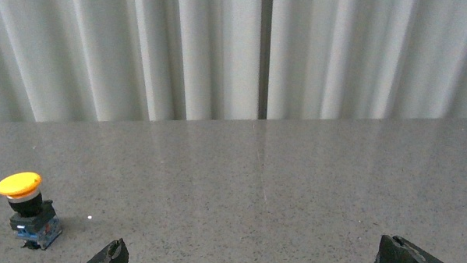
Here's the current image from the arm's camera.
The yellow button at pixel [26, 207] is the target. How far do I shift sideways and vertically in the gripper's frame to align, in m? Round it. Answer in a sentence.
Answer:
It's 0.20 m to the left and 0.11 m down in the gripper's frame.
